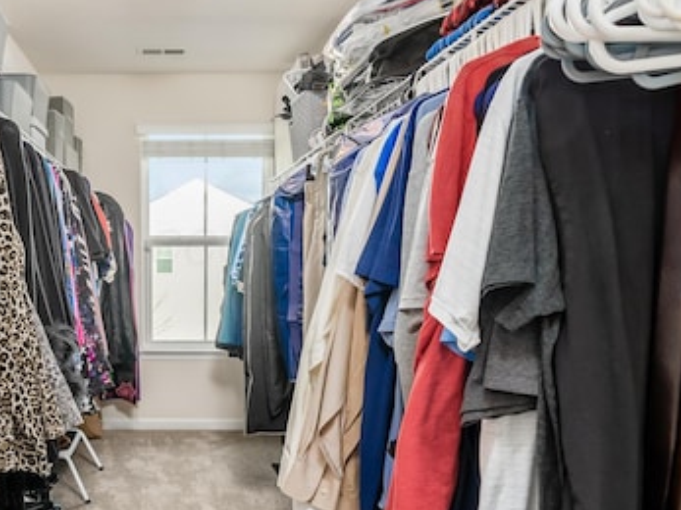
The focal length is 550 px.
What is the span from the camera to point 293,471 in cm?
116

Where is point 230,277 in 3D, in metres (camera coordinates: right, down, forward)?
(-0.60, 0.12, 2.89)

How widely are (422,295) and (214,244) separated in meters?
2.95

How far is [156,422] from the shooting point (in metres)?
3.47

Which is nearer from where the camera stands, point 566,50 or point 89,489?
point 566,50

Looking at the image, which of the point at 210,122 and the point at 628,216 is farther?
the point at 210,122

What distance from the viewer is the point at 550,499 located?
0.69 metres

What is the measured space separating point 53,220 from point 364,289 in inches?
42.9

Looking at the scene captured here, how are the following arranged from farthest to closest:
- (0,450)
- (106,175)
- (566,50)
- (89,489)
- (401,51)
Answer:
(106,175), (89,489), (401,51), (0,450), (566,50)

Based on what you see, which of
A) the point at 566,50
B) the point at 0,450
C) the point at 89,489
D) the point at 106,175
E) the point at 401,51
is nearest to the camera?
the point at 566,50

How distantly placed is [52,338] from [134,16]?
1.92 m

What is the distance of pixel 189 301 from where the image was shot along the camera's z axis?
362cm

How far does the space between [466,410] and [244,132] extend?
10.2ft

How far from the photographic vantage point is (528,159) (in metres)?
0.67

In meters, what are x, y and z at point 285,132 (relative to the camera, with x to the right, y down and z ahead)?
(-0.38, -0.81, 3.57)

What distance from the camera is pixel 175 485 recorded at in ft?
8.53

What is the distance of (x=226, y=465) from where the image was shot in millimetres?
2893

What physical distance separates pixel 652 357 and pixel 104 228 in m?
2.34

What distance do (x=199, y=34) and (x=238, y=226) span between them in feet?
3.52

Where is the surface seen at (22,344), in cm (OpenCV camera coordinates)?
(-67, 19, 108)

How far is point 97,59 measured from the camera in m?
3.15

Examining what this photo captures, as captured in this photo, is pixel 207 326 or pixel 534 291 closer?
pixel 534 291

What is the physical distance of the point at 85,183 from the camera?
2298mm
